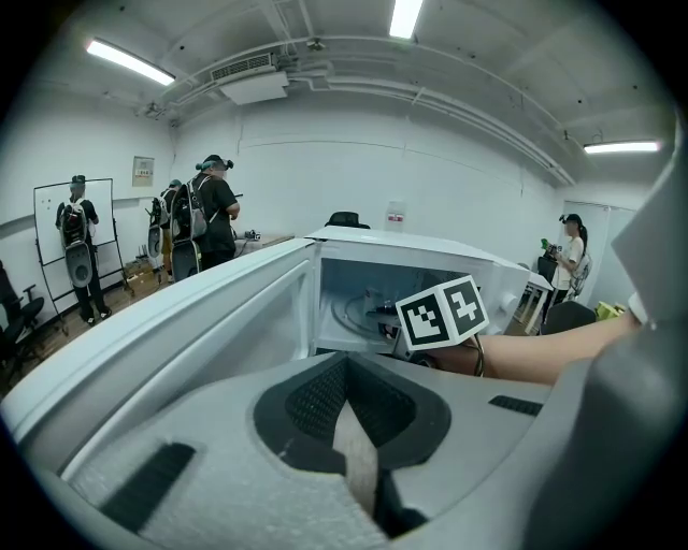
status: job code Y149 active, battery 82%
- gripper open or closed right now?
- I can't tell for sure, since the gripper's jaws aren't clearly visible in this view.
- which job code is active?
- The active job code is Y149.
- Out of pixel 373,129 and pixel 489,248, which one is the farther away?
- Pixel 489,248 is the farther one.
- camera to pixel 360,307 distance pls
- 18.1in, roughly.
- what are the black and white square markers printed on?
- a white cube
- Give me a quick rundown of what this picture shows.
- A fisheye view of a white-walled room with an open white microwave-like appliance up close, an arm and a marker cube in front of it, and several people wearing backpacks in the background.
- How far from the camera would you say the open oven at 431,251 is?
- Roughly 10.1in.
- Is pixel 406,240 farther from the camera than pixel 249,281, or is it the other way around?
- Probably pixel 406,240.
